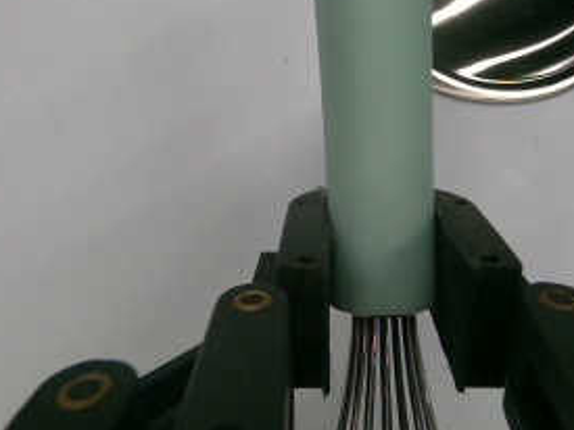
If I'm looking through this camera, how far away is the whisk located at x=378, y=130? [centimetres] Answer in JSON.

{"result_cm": 8}

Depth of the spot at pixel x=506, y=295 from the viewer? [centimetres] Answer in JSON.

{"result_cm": 7}

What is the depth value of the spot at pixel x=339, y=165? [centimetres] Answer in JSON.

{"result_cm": 9}

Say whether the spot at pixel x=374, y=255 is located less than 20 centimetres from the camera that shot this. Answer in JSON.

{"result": true}

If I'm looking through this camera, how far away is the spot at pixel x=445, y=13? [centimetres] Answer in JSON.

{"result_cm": 20}

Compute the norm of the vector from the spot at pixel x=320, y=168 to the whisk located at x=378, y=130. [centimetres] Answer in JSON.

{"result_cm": 10}

